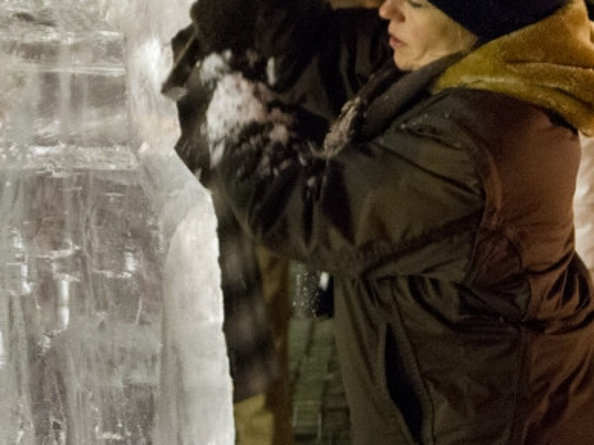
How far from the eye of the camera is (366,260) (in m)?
2.74

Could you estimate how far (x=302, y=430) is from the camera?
7028 millimetres

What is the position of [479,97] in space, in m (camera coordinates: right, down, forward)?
(0.30, -0.21, 2.75)

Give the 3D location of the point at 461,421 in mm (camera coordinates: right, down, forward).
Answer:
(272, 329, 2796)

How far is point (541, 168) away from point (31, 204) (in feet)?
2.86

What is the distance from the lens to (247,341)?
166 inches

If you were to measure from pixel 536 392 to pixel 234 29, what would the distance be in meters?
0.80

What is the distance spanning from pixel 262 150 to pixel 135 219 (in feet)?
0.92

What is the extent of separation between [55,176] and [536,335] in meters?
0.87

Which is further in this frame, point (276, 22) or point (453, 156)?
point (276, 22)

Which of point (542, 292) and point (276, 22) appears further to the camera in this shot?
point (276, 22)

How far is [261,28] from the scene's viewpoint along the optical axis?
384 centimetres

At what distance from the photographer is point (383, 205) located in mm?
2707

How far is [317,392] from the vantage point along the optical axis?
771 centimetres

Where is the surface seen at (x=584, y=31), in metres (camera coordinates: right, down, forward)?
(0.50, -0.33, 2.92)

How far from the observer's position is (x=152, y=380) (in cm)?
292

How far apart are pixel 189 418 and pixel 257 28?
0.81 meters

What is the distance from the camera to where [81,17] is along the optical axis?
282cm

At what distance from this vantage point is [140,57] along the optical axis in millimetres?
2897

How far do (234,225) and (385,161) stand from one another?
5.14 feet
